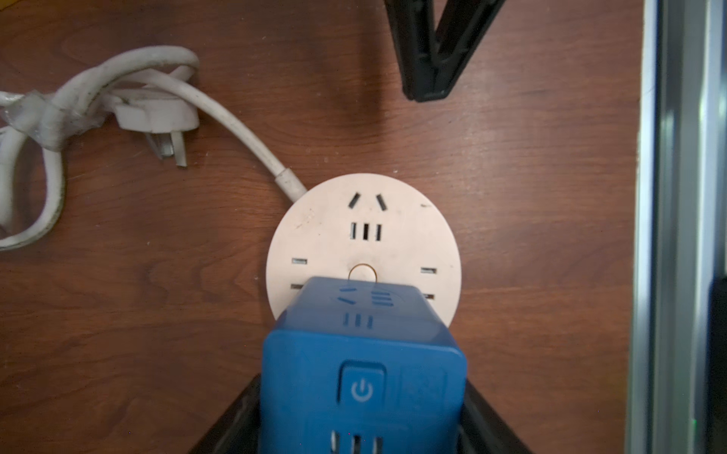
### Please tell me whether point column 192, row 332 or the round socket at column 327, row 236 is farther from the camera.
Point column 192, row 332

### depth from camera for point column 116, row 386
A rough figure will do.
166 millimetres

### Distance from point column 116, row 386 to the round socket at column 327, row 236? A rough figure will do.
171 millimetres

### From the camera's point of view, is point column 175, row 391 more than 100 millimetres away? (yes/no)
Yes

### How far away from the viewer does point column 242, row 57 sit? A rough figure will do.
154 millimetres

### distance camera point column 568, row 83
A rough figure will do.
157 millimetres

### How far is point column 413, row 128 from me, looking through this camera? A rough figure will do.
158 millimetres

### how far apart point column 175, row 391 and point column 592, row 34
A rough figure will do.
337 millimetres

